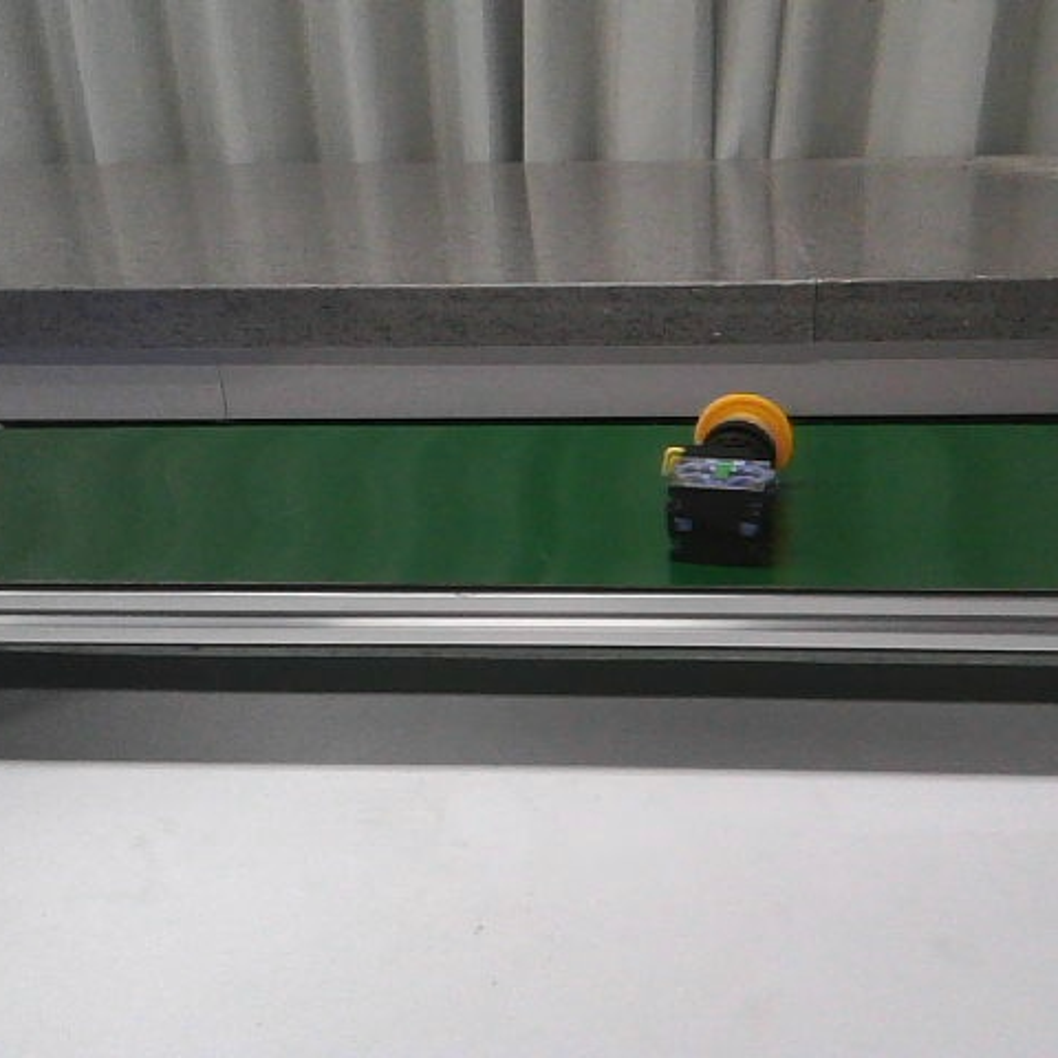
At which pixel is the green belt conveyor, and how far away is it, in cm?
(543, 536), 39.1 cm
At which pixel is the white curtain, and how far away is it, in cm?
(18, 82), 125.4 cm
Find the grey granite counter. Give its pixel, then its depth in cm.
(31, 256), 130.1 cm
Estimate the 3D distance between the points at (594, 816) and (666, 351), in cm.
38.7
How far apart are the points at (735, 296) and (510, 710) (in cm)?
33.1
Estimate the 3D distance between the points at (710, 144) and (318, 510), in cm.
93.0
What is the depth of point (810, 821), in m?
0.352
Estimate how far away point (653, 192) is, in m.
1.244
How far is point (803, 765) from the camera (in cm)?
37.8
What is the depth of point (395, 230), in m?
1.282
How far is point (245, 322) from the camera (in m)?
0.665
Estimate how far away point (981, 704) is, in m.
0.409
